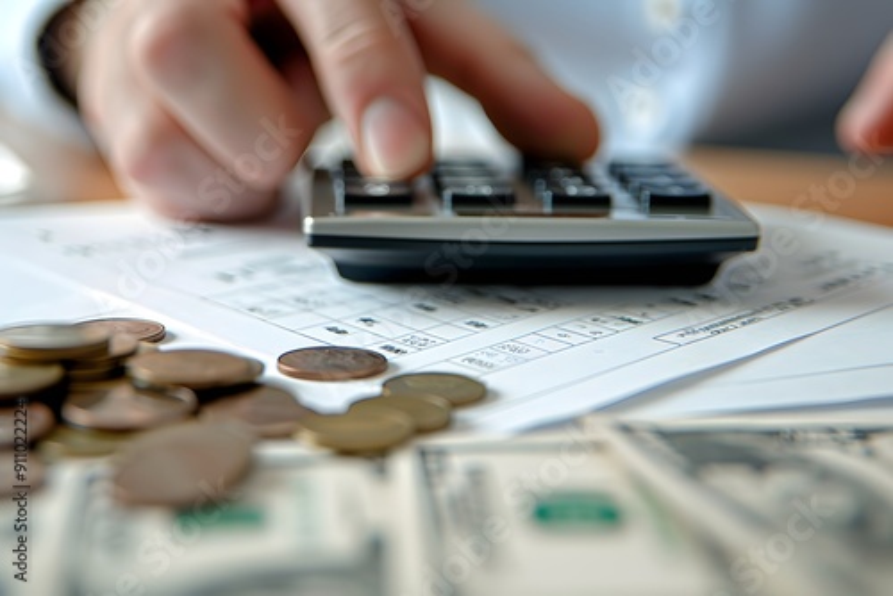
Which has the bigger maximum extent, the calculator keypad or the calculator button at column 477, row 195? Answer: my pick is the calculator keypad
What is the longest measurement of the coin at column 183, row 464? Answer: About 2 cm, I think.
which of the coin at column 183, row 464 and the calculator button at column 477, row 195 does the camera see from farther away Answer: It would be the calculator button.
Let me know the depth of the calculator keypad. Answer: The calculator keypad sits about 38 cm away.
